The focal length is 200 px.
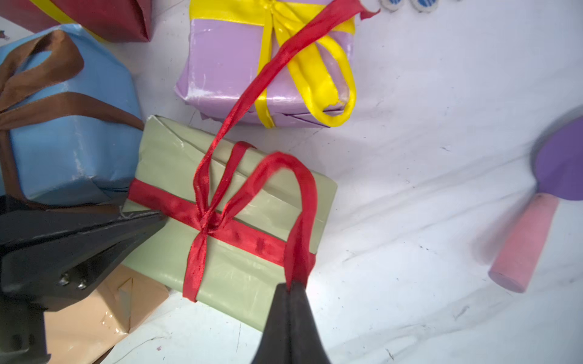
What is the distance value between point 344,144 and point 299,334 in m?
0.198

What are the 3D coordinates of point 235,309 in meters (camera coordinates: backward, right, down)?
(-0.171, -0.044, 0.103)

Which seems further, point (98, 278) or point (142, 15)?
point (142, 15)

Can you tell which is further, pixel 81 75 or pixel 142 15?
pixel 142 15

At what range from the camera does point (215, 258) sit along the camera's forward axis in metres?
0.172

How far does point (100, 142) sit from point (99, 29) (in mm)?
134

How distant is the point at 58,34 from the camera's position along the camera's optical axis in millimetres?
164

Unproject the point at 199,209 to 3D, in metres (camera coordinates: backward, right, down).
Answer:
(-0.169, -0.073, 0.024)

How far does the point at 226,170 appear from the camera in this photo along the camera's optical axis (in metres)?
0.171

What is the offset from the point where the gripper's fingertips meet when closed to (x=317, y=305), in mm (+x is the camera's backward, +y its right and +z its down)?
(-135, 32, 83)

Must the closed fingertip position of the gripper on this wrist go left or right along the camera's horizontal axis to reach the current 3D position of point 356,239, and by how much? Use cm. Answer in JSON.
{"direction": "right", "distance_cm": 7.7}

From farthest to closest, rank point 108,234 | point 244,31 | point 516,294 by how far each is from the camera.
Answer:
point 516,294 > point 244,31 > point 108,234

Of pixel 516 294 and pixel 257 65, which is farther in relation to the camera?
pixel 516 294

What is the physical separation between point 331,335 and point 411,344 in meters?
0.087

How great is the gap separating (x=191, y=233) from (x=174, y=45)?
0.710ft

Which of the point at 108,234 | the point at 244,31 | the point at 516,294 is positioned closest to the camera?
the point at 108,234

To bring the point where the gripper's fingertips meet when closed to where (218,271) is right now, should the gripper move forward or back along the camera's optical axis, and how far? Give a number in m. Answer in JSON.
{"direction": "forward", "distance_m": 0.077}

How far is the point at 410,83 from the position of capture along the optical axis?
0.764 feet

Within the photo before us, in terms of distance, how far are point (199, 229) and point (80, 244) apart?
0.234 ft

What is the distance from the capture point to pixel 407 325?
22.4 cm

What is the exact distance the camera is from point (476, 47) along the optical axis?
23.0 centimetres

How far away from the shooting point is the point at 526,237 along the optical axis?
19.7cm

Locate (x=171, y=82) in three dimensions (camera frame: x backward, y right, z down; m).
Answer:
(-0.249, -0.142, -0.107)

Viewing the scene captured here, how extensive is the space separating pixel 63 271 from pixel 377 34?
0.337 m

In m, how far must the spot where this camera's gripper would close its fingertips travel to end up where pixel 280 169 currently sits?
0.094

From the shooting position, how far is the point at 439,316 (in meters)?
0.223

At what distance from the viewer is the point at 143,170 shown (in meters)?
0.177
